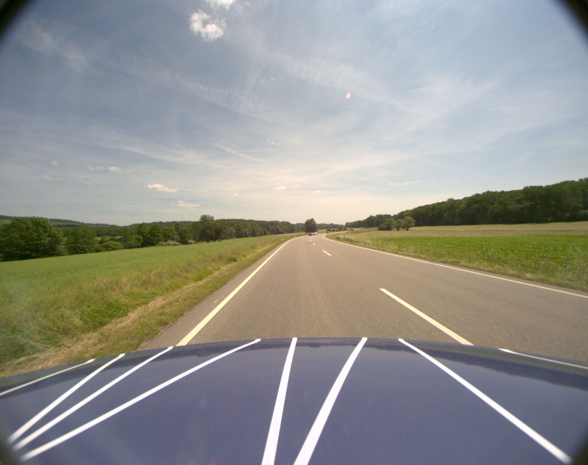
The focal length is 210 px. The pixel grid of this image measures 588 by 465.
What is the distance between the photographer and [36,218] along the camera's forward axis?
75.0 metres

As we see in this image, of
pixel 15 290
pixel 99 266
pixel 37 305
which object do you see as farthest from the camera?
pixel 99 266

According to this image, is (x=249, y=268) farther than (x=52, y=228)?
No

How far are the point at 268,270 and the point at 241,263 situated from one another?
370cm

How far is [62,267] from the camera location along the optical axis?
1704 centimetres

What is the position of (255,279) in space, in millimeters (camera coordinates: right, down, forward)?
(-1436, 1623, 7526)

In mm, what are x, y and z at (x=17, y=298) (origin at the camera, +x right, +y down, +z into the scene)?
(-9654, 2191, 7183)

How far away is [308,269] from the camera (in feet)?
30.5

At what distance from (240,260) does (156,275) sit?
546 centimetres

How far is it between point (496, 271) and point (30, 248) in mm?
117323

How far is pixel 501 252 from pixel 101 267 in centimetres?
3396

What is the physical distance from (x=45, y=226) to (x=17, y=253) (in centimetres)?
1147

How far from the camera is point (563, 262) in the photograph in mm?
15322

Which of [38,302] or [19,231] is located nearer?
[38,302]

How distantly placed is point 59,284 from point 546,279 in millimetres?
18619

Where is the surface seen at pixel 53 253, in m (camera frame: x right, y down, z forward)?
(-90.18, 6.91, 76.93)

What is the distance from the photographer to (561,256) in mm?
16181

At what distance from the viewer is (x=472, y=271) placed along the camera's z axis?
25.5ft

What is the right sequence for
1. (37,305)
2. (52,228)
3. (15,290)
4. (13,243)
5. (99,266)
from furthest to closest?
(52,228) → (13,243) → (99,266) → (15,290) → (37,305)

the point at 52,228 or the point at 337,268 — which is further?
the point at 52,228

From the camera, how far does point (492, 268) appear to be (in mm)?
9086

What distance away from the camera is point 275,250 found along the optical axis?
18736 mm

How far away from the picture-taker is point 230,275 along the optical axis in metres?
8.37
